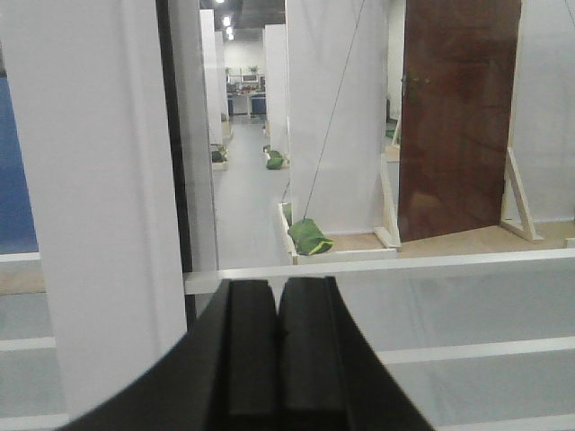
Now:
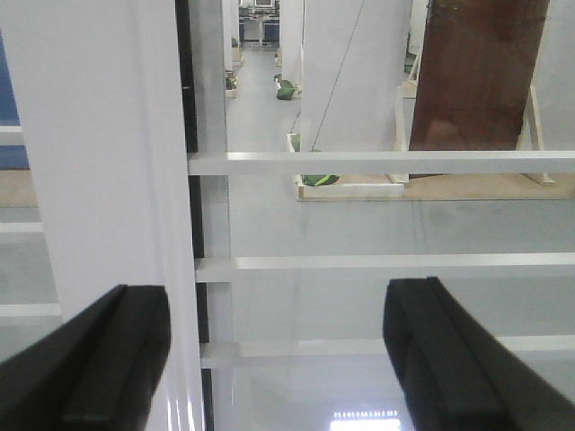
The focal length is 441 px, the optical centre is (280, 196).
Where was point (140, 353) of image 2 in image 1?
on the gripper
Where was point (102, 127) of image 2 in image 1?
[112, 252]
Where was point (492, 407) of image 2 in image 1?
on the gripper
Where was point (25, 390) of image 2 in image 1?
on the gripper
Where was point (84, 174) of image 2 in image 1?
[95, 292]
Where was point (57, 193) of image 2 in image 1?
[71, 310]
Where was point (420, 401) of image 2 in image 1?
on the gripper
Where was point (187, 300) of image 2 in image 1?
hidden
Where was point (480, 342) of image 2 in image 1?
on the gripper
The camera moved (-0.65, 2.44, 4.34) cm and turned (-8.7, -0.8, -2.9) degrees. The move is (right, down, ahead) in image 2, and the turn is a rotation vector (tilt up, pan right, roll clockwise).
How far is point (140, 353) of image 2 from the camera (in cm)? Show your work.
Match in image 1: it moves with the camera, so can't triangulate
Estimated depth: about 9.2 cm
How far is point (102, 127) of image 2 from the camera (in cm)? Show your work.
Match in image 1: (112, 252)
Lens distortion: small
Corrected for the turn = (112, 252) rotated by (8.7, 0.8, 2.9) degrees = (119, 176)
Parallax in y = 176 - 127 = 49 px
Pixels from centre = 176 - 196 = -20 px
Depth = (focal length * move down - pixels from centre * move ahead) / parallax = (441 * 2.44 - (-20) * 4.34) / 49 = (1076.04 - (-86.8)) / 49 = 1162.84 / 49 = 23.7 cm
